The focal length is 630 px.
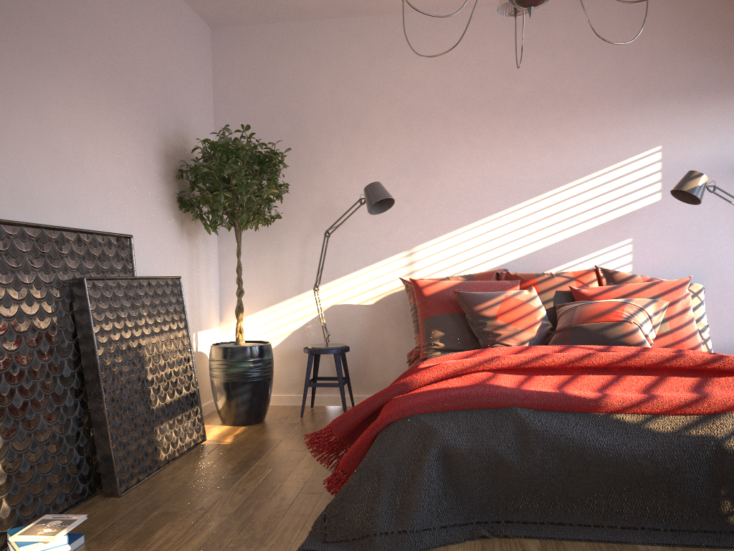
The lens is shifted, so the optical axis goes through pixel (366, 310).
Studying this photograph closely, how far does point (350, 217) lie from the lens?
15.7ft

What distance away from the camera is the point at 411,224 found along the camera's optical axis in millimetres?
4738

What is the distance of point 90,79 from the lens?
3247mm

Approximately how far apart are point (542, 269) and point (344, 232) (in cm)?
149

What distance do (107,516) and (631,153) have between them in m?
4.00

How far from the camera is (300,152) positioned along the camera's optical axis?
4824 mm

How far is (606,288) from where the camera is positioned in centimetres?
409

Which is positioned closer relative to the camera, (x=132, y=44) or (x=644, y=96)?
(x=132, y=44)

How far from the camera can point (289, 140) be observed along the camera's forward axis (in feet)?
15.8

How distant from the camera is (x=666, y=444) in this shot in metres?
2.34

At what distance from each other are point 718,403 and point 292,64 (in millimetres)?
3768

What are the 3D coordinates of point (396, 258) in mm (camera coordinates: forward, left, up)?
(4768, -218, 389)

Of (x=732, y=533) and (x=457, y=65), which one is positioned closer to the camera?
(x=732, y=533)

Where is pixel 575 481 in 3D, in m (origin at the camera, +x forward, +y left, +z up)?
(2.38, -0.78, -0.64)

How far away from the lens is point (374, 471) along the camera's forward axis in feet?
7.99

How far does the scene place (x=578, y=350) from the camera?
301 centimetres

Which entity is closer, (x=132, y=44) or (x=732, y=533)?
(x=732, y=533)

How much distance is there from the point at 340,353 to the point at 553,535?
8.37ft

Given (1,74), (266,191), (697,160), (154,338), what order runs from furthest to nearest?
(697,160), (266,191), (154,338), (1,74)

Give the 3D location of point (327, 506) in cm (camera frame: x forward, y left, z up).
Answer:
(247, 15, -76)

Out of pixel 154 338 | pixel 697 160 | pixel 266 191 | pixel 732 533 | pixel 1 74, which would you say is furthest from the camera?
pixel 697 160

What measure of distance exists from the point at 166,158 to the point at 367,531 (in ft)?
9.31

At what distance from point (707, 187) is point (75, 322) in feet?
12.2
